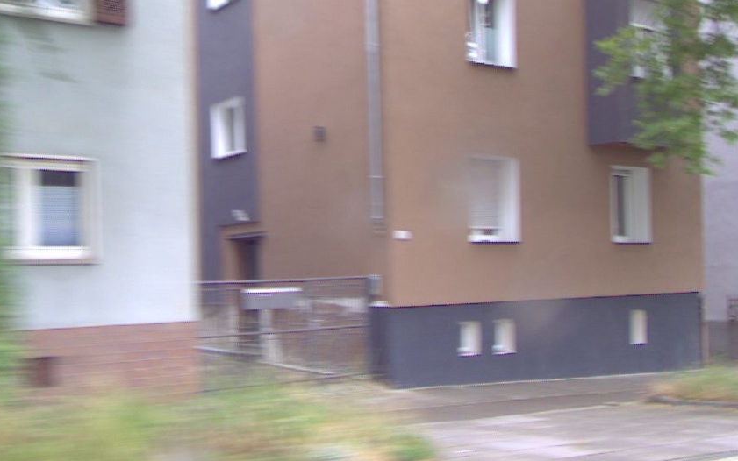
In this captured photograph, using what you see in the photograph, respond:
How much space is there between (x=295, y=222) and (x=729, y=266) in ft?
43.3

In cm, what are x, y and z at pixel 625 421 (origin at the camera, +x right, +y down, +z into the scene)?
(276, 204, 1017)

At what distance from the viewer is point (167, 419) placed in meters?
5.89

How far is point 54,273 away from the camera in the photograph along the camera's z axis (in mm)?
11075

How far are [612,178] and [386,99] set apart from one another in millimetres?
7410

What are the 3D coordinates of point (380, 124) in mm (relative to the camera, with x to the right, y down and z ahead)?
(152, -1713, 15110)

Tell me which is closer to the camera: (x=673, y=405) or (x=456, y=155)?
(x=673, y=405)

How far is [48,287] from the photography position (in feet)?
36.1

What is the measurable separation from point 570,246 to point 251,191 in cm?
645

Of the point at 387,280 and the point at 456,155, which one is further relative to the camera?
the point at 456,155

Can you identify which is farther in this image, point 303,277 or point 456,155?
point 456,155

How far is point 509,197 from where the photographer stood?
17244 mm

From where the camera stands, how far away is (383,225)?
49.2 feet

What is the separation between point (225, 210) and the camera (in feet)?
61.2

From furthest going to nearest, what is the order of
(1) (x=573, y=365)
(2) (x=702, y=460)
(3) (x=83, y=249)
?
(1) (x=573, y=365)
(3) (x=83, y=249)
(2) (x=702, y=460)

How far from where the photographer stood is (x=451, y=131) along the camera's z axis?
52.9 ft

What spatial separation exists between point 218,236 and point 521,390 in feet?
24.9

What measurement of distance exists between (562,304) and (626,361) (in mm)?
2447

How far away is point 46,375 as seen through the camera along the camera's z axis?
11.0 m

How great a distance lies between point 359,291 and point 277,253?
8.28 feet

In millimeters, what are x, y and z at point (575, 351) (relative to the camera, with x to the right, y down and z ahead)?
(4003, 2336, 18298)

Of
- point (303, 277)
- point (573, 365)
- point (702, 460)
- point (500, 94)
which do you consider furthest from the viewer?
point (573, 365)

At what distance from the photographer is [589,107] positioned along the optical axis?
18.6 meters
